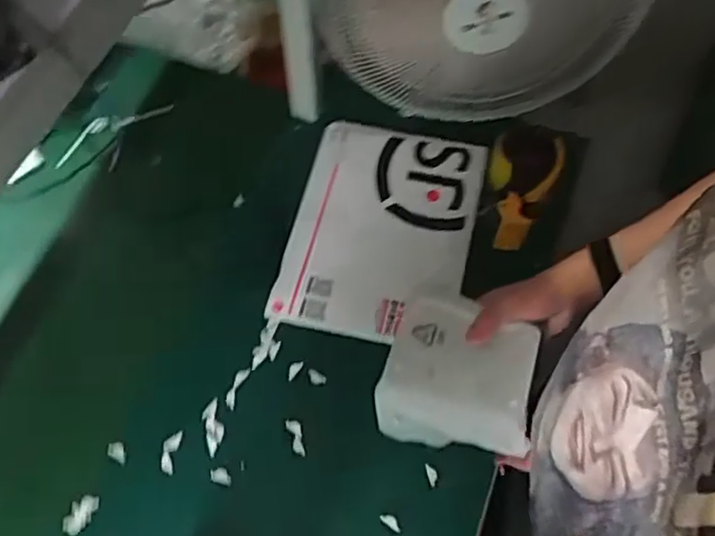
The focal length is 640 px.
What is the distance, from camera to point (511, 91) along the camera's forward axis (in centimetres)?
88.0

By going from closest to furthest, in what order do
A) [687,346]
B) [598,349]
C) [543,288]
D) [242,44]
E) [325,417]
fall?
[687,346], [598,349], [543,288], [325,417], [242,44]

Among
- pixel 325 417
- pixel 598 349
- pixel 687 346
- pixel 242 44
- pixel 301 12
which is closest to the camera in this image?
pixel 687 346

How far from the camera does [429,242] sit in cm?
88.4

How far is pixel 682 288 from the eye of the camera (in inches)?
13.93

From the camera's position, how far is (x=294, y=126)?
1021 millimetres

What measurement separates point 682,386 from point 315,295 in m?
0.56

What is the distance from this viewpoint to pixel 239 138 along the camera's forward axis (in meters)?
0.99

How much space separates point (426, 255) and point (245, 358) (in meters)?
0.28

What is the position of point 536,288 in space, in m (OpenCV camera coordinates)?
(0.183, 0.021, 0.654)

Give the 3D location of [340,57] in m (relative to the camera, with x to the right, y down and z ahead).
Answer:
(-0.023, -0.293, 0.893)

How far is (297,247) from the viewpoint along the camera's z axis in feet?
2.87

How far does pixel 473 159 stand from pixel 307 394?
0.41 metres

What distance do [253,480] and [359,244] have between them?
1.100 feet

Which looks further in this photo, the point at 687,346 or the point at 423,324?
the point at 423,324

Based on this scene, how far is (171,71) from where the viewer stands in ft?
3.29

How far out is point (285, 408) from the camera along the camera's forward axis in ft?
2.58

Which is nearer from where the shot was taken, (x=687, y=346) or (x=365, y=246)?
(x=687, y=346)

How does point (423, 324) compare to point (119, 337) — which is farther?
point (119, 337)

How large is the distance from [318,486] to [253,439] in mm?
97

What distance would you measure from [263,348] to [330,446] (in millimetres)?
152

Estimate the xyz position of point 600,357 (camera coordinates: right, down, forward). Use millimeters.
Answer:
(160, 59, 420)

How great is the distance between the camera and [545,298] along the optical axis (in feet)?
2.11
